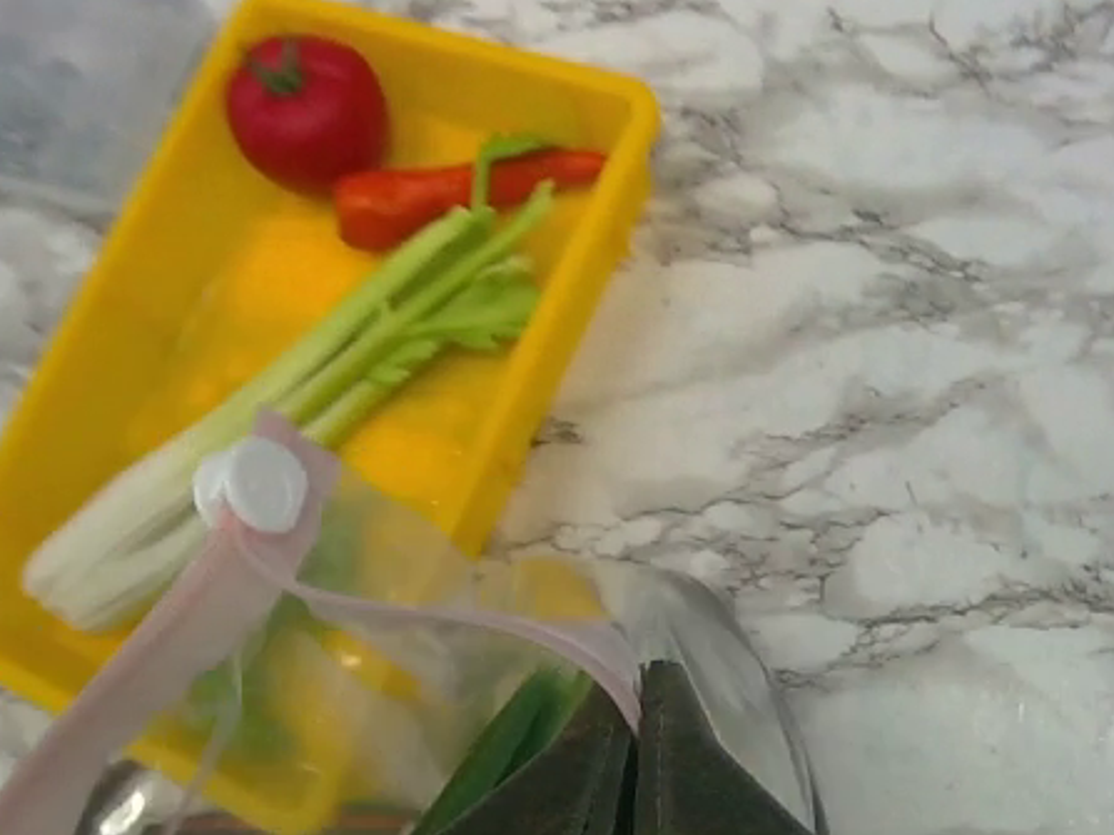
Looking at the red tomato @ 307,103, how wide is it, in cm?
The red tomato @ 307,103: about 7.9 centimeters.
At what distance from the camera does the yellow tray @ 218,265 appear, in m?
Roughly 0.536 meters.
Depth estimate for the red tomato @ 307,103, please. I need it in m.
Approximately 0.482 meters.
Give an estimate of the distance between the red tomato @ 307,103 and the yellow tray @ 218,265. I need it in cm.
~11.0 centimeters
